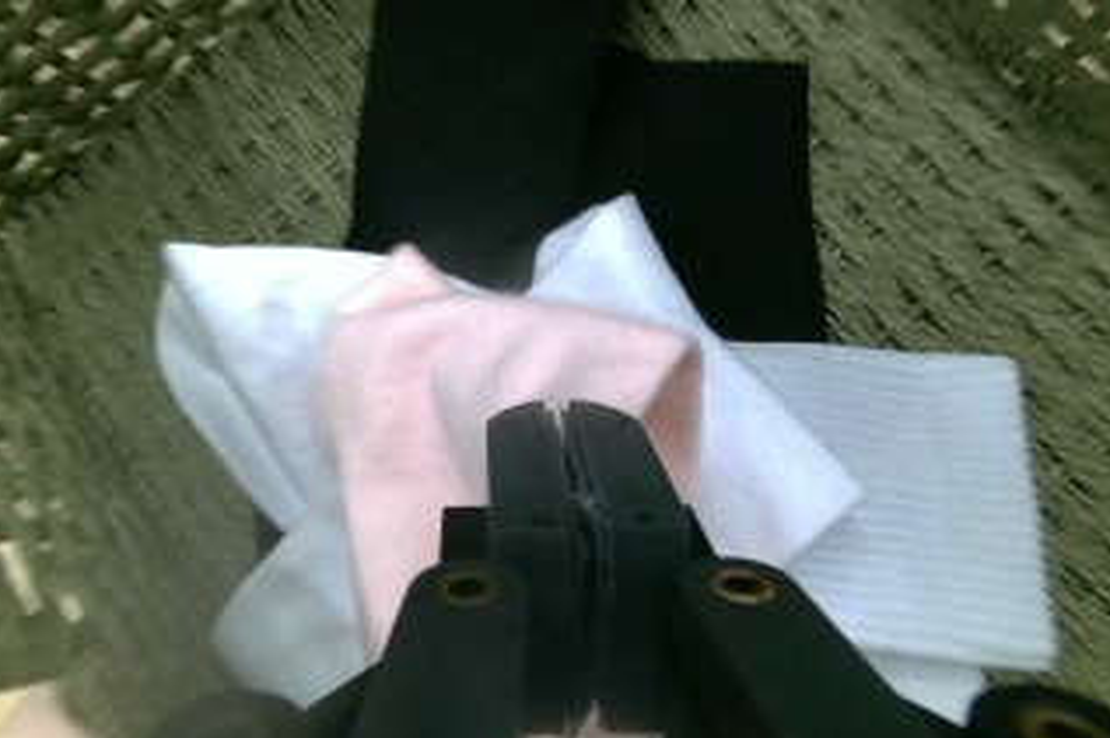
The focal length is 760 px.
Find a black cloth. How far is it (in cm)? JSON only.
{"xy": [530, 120], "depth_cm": 18.4}
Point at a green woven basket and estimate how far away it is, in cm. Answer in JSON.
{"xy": [1, 536], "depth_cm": 14.7}
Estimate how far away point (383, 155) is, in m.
0.211
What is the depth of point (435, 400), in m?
0.158
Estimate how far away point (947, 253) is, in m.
0.188
